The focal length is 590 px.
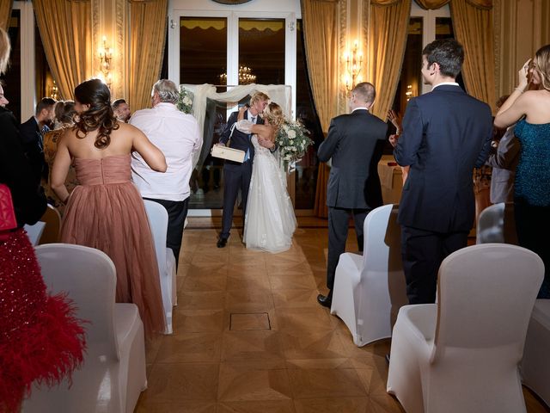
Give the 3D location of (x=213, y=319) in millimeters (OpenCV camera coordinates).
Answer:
(-438, 806, 4215)

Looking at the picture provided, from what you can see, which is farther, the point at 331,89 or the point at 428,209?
the point at 331,89

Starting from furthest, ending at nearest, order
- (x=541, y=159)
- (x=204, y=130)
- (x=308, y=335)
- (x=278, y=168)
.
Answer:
(x=204, y=130)
(x=278, y=168)
(x=308, y=335)
(x=541, y=159)

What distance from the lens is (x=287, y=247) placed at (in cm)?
661

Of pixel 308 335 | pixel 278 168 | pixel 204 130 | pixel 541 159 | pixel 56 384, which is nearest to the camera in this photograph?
pixel 56 384

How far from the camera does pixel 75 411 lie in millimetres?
2391

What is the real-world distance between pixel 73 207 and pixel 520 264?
7.50ft

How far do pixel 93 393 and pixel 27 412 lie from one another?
0.85 ft

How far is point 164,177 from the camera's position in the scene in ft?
14.1

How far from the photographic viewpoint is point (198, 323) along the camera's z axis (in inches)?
163

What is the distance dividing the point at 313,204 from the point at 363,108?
5061 millimetres

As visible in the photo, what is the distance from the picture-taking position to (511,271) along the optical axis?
2266 millimetres

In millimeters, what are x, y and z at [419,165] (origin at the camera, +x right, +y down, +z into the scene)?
(776, -219, 3166)

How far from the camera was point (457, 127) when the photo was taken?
121 inches

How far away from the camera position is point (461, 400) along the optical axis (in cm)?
248

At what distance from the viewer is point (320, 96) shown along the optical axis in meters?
8.71

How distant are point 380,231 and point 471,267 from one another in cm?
124

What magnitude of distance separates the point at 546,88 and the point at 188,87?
5.88 m

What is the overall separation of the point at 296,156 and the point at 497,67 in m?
3.65

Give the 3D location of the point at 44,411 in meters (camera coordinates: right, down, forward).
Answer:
(-0.93, 0.82, 2.37)

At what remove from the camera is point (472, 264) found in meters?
2.23

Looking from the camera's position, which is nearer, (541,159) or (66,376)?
(66,376)

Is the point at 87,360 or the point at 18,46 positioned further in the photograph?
the point at 18,46
